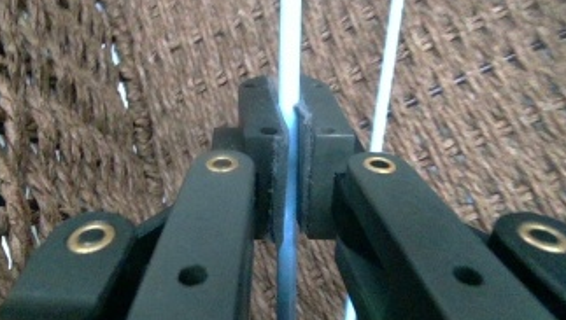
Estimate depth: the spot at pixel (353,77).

0.177 meters.

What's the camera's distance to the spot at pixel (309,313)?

0.161 meters.

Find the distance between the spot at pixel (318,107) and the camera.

0.098 meters.

